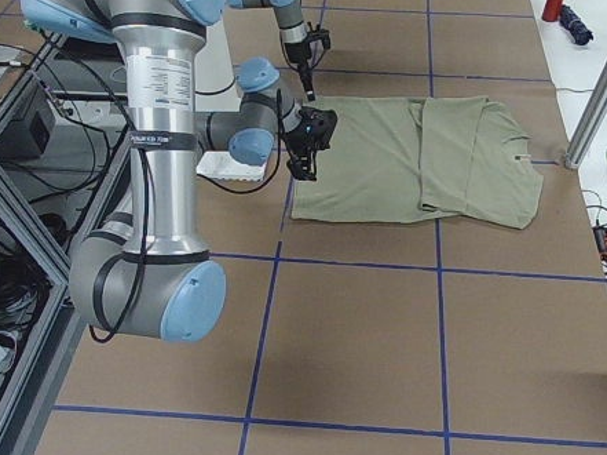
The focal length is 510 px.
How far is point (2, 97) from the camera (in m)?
1.659
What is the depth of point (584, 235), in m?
1.298
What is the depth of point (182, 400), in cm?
104.4
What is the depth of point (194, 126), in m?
0.680
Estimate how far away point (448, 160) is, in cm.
145.5
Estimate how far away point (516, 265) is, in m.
1.247
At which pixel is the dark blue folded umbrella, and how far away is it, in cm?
(571, 22), 201.6 cm
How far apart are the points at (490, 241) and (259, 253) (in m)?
0.583
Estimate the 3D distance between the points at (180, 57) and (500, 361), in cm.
84.3
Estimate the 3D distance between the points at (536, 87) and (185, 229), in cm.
139.2
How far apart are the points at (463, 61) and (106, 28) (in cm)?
136.2
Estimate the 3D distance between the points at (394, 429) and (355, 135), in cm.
88.6
